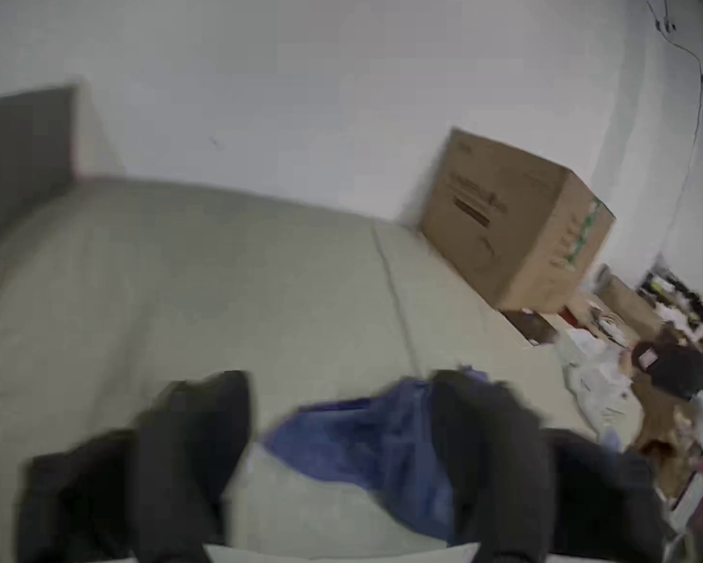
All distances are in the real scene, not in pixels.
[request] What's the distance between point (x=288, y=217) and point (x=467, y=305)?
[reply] The 3D distance between point (x=288, y=217) and point (x=467, y=305) comes to 727 mm.
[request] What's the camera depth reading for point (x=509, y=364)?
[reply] Point (x=509, y=364) has a depth from the camera of 597 mm.
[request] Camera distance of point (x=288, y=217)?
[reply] Point (x=288, y=217) has a depth from the camera of 1028 mm.
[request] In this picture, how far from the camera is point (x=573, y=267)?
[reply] Judging by eye, point (x=573, y=267) is 782 mm from the camera.
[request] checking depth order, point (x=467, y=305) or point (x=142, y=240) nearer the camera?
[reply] Of point (x=467, y=305) and point (x=142, y=240), nearest the camera position is point (x=142, y=240).
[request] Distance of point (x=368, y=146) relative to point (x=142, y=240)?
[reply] distance from point (x=142, y=240) to point (x=368, y=146) is roughly 857 mm
